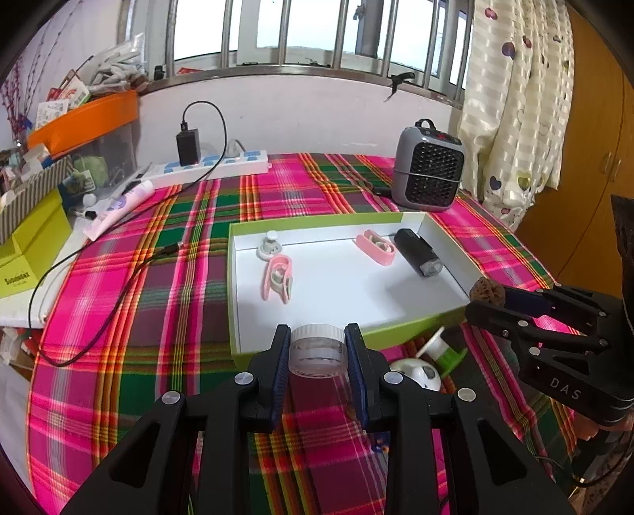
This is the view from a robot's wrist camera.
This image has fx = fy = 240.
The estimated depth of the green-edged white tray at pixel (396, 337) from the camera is 17.2 centimeters.
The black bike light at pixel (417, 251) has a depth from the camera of 25.2 centimeters.
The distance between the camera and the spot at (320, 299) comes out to 21.8 centimeters.
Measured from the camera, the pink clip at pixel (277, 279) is 21.4 centimeters away.
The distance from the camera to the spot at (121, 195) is 35.5 centimeters.
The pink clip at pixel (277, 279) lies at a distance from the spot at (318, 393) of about 10.4 centimeters.
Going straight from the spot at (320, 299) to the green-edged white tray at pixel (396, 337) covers 7.7 centimeters.
